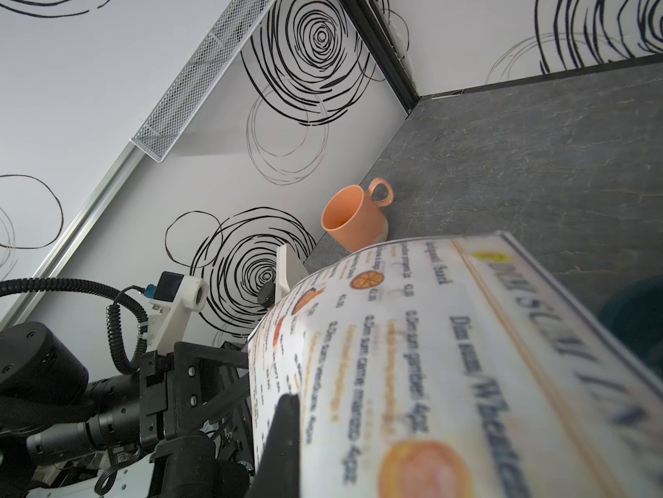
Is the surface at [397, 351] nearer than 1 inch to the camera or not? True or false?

false

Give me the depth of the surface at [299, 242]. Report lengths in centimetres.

about 69.7 centimetres

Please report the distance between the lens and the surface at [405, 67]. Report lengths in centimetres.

about 67.9 centimetres

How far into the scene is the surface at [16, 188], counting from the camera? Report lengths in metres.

about 0.395 metres

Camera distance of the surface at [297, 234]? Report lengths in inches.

about 27.0 inches

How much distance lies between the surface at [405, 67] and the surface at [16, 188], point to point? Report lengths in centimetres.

about 80.3 centimetres

